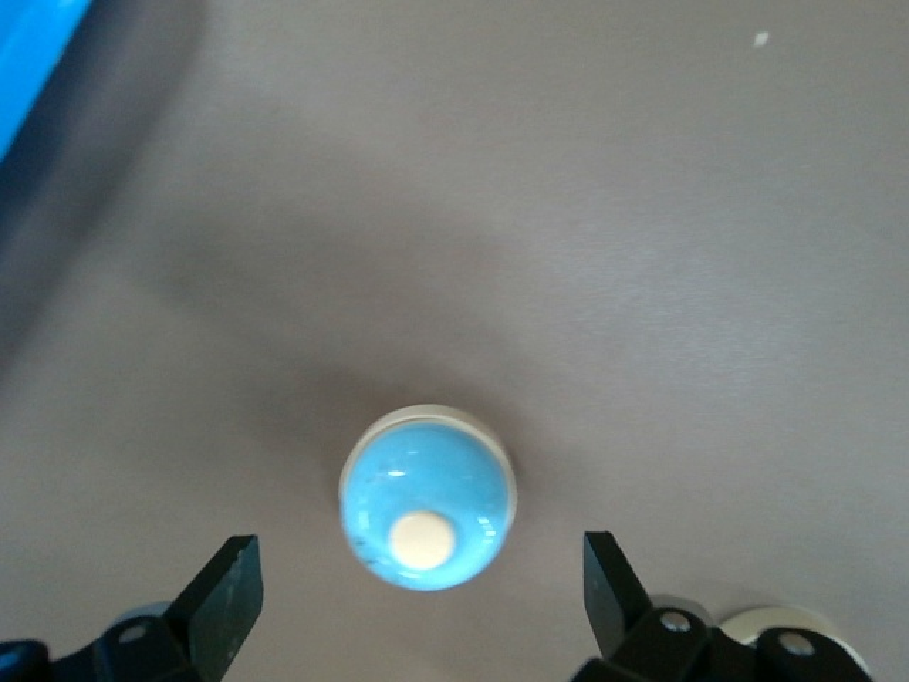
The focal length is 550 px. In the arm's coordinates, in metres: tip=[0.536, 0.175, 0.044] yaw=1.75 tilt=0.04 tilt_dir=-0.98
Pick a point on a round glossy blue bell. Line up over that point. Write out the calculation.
Round glossy blue bell: pixel (426, 495)
Going straight down, the gripper lands at: (423, 531)
Offset right in the picture ≈ 0.001 m
Offset up in the picture ≈ 0.010 m
Picture right, in the arm's axes = (cos(yaw), sin(yaw)) = (cos(1.75), sin(1.75)) = (-0.178, 0.984)
Picture up, in the arm's axes = (-sin(yaw), cos(yaw)) = (-0.984, -0.178)
Move = offset right × picture right + offset up × picture up = 0.001 × (-0.178, 0.984) + 0.010 × (-0.984, -0.178) = (-0.010, -0.001) m
New position = tip + move = (0.536, 0.175) + (-0.010, -0.001) = (0.526, 0.174) m
Length of the move = √((-0.010)² + (-0.001)²) = 0.010 m
Lined up before the move (within 0.02 m)? 0.010 < 0.02, so yes
